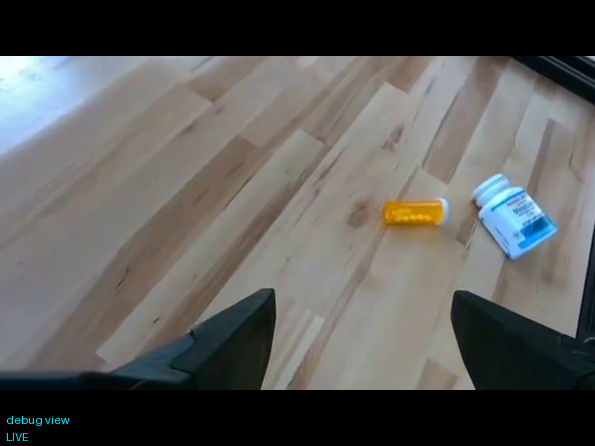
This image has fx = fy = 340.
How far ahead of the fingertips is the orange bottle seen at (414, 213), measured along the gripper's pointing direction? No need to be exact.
24 centimetres
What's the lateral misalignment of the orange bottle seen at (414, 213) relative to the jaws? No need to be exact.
Right: 6 centimetres
